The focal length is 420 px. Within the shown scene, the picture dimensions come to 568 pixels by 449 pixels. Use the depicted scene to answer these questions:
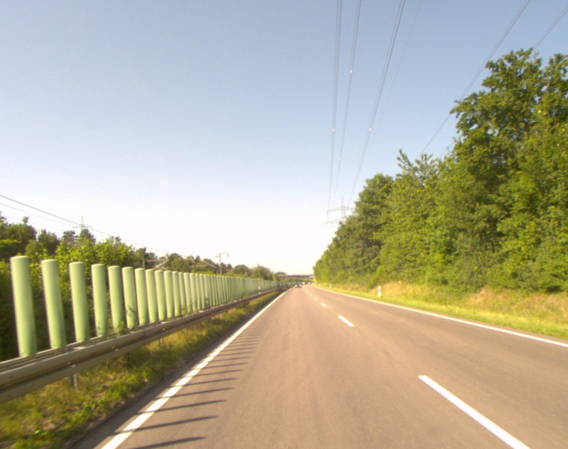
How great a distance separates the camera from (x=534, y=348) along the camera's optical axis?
29.9ft

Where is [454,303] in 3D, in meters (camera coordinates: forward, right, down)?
(23.51, 9.80, 4.49)

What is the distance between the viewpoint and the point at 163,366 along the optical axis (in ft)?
26.4

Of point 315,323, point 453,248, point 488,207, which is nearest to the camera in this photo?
point 315,323

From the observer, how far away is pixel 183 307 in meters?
12.1

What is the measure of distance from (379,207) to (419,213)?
7998 millimetres

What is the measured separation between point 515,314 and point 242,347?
1080 centimetres

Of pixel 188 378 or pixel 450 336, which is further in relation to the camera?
pixel 450 336

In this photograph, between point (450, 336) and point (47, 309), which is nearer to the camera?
point (47, 309)

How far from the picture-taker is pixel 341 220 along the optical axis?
78605 millimetres

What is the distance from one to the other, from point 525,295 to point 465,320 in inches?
163

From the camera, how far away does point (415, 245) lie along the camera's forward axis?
110ft

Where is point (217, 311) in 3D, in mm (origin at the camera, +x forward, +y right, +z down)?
(15017, -2413, 3167)

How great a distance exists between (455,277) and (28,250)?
59.6m

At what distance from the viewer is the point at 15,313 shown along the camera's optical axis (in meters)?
4.92

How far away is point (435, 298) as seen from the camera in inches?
953

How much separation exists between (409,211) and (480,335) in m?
27.6

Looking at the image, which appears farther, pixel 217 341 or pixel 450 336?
pixel 217 341

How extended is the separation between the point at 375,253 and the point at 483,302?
31.4m

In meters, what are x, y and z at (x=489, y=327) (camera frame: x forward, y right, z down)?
(13.00, 6.59, 3.29)

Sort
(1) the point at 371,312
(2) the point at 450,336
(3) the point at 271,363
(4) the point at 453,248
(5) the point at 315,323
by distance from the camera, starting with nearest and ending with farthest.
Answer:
(3) the point at 271,363 < (2) the point at 450,336 < (5) the point at 315,323 < (1) the point at 371,312 < (4) the point at 453,248

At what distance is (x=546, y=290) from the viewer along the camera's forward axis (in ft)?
50.7

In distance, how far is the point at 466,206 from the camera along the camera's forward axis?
23.1 m
